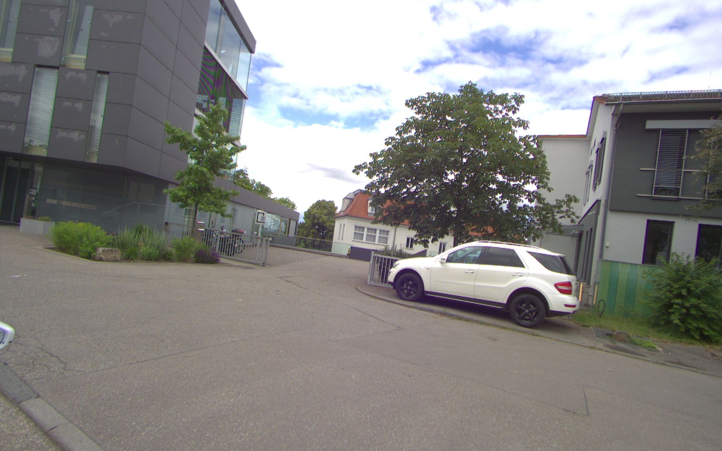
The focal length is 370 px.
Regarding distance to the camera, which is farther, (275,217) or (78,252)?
(275,217)

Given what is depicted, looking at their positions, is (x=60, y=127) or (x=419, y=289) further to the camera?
(x=60, y=127)

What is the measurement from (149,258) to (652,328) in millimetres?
14439

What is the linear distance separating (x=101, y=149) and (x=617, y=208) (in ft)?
62.9

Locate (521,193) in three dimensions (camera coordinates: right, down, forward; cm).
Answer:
(541, -138, 1266)

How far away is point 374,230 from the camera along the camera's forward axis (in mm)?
40538

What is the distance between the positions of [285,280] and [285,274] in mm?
1546

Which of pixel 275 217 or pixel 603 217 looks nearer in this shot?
pixel 603 217

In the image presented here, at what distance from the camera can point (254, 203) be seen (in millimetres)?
28920

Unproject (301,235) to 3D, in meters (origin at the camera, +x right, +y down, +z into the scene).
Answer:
(-11.66, -0.09, 71.11)

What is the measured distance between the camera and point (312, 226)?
70847mm

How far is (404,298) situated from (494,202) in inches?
232

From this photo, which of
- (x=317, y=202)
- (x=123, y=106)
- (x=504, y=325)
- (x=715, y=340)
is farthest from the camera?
(x=317, y=202)

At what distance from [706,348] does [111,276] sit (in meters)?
12.6

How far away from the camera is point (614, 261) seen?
46.6ft

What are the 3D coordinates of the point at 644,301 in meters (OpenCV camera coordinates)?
(7.46, 1.68, 9.82)

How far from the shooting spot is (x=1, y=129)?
13623 millimetres

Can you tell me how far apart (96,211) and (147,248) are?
7729mm

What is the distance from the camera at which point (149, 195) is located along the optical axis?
1661 cm

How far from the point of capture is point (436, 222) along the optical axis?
12461mm

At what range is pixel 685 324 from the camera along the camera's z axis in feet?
30.6

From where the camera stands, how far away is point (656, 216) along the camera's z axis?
13715 millimetres

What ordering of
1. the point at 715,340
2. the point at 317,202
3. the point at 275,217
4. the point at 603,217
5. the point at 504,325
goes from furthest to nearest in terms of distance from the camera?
the point at 317,202
the point at 275,217
the point at 603,217
the point at 715,340
the point at 504,325
